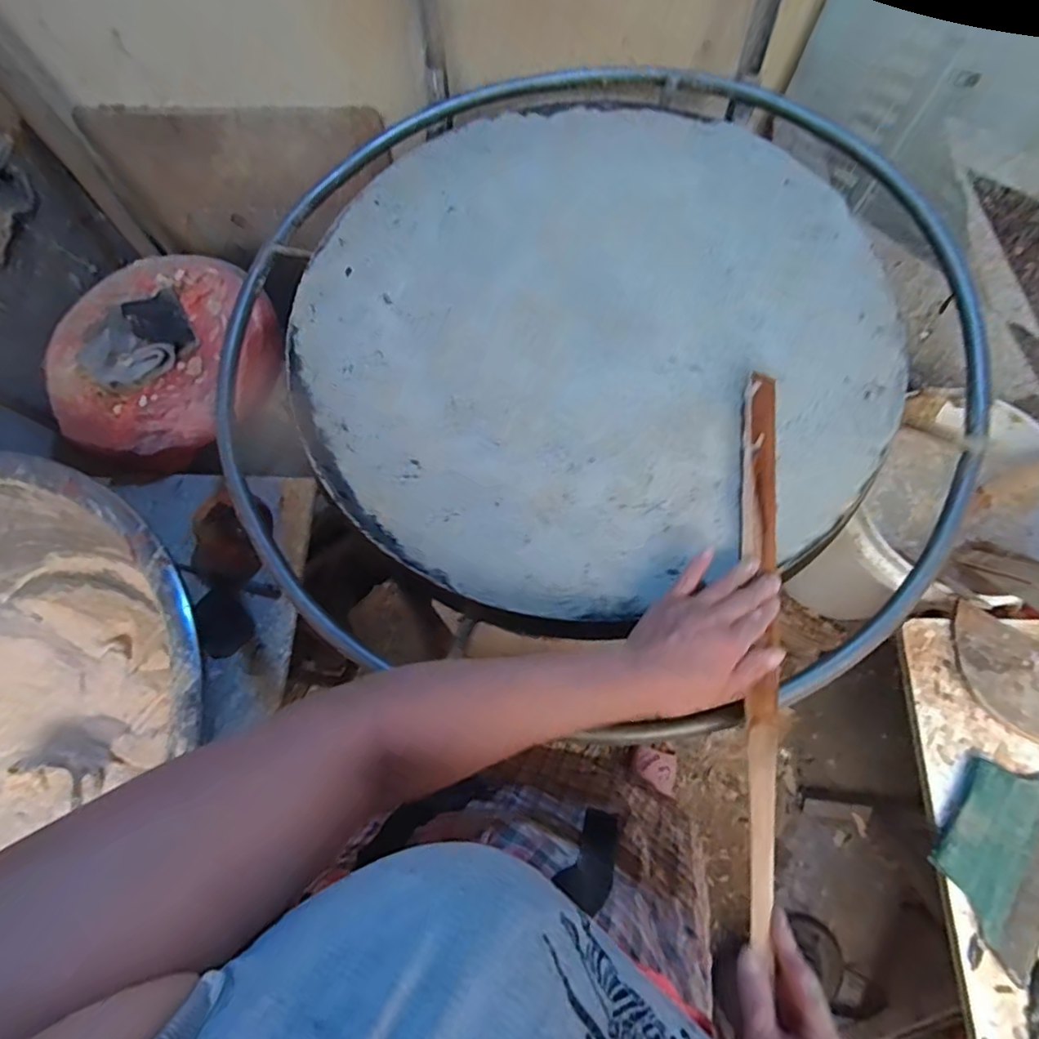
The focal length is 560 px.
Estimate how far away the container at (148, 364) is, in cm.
80.3
